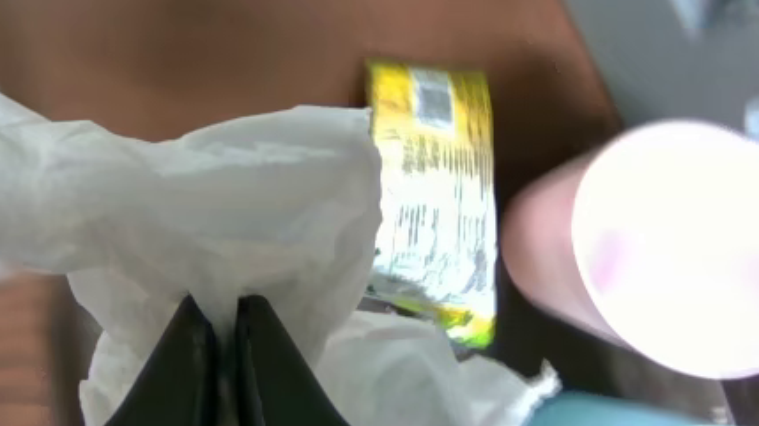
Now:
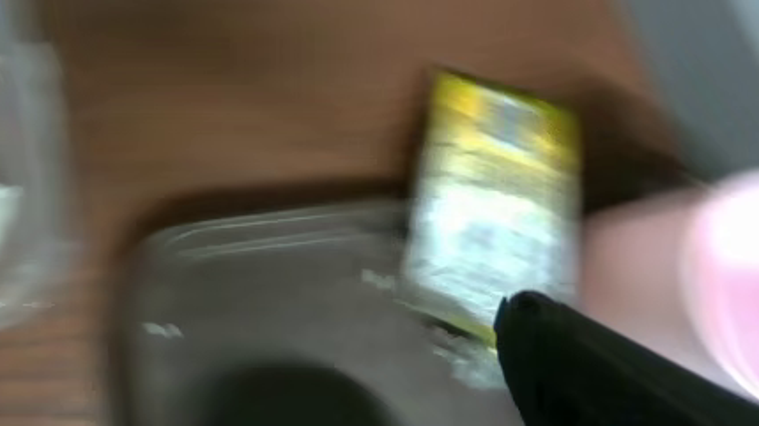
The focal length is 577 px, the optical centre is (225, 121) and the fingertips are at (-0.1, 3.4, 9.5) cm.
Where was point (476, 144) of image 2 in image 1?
[409, 130]
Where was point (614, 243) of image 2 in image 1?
[529, 216]
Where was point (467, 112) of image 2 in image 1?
[398, 101]
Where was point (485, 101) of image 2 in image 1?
[412, 88]
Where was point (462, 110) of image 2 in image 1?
[394, 99]
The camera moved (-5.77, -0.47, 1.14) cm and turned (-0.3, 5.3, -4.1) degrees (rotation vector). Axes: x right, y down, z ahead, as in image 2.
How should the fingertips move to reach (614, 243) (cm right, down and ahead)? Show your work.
Same point in image 1: (529, 216)
Lens distortion: small
Corrected for the turn = (529, 216) rotated by (0.3, -5.3, 4.1) degrees = (457, 228)
Disparity in x = 457 - 614 = -157 px
Pixels from centre = 457 - 225 = 232 px
Depth = (focal length · move right - pixels from centre · move ahead) / disparity = (577 · (-5.77) - 232 · 1.14) / (-157) = (-3329.29 - 264.48) / (-157) = -3593.77 / (-157) = 22.9 cm
Right of the camera ≈ 15.6 cm
Down from the camera ≈ 4.9 cm
From the fingertips = (right, down, depth) - fingertips = (15.6, 4.9, 22.9) - (-0.1, 3.4, 9.5) = (15.7, 1.5, 13.4) cm
Is that point where the fingertips would close? no
